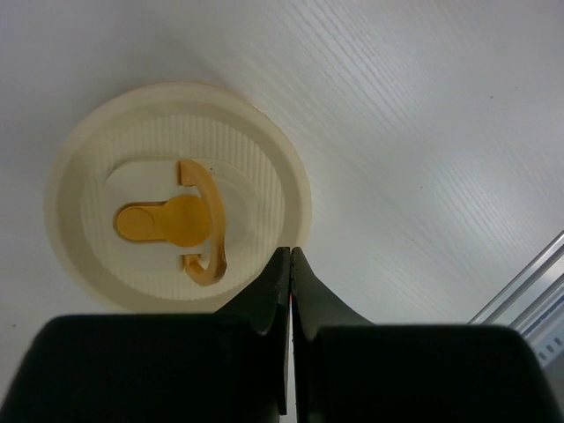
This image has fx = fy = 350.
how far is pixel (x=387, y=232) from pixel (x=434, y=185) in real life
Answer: 49 millimeters
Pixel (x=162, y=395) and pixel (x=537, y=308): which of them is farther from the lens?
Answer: pixel (x=537, y=308)
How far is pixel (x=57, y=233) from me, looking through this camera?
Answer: 140 millimeters
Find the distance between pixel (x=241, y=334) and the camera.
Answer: 40 millimeters
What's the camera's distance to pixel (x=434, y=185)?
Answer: 256 millimeters
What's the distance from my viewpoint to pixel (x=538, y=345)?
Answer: 351 millimeters
